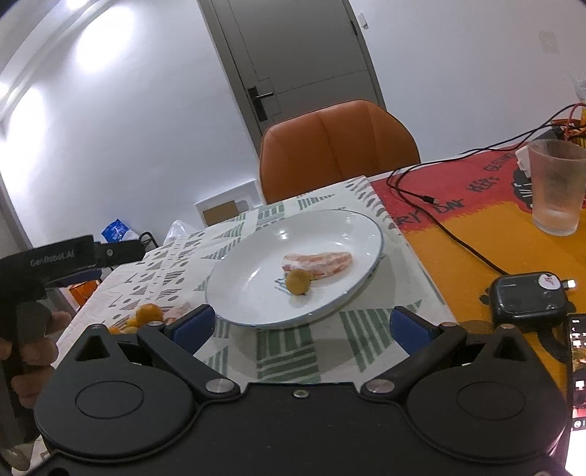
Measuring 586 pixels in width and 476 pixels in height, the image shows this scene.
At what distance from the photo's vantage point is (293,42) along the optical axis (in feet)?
4.444

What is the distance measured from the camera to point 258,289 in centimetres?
32.2

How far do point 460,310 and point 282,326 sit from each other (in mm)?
158

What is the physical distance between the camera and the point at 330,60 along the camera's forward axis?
1.415 m

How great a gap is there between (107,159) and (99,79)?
0.632m

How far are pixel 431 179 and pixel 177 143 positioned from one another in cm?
166.0

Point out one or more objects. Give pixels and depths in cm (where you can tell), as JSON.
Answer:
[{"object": "phone", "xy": [579, 385]}, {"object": "white plate", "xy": [256, 256], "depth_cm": 36.5}, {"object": "frosted plastic cup", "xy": [559, 187]}, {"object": "smartwatch", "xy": [527, 297], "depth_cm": 15.9}, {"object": "small yellow-brown fruit", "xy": [297, 282], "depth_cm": 28.6}, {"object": "pink peeled fruit segment", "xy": [319, 262], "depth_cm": 29.8}]

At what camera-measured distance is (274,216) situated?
1.686 feet

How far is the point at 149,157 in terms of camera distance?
1634 mm

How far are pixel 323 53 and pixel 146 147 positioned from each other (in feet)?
4.346

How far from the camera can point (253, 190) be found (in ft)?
5.813

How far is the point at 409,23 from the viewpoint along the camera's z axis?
0.805m

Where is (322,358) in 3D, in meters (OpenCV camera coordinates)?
(0.018, 0.098, 0.216)

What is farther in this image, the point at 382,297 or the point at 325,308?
the point at 382,297

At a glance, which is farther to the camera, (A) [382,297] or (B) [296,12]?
(B) [296,12]

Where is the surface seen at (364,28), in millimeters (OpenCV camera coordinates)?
(382, -1280, 1234)

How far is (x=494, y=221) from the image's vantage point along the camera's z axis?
0.950 ft

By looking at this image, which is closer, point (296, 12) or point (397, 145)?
point (397, 145)
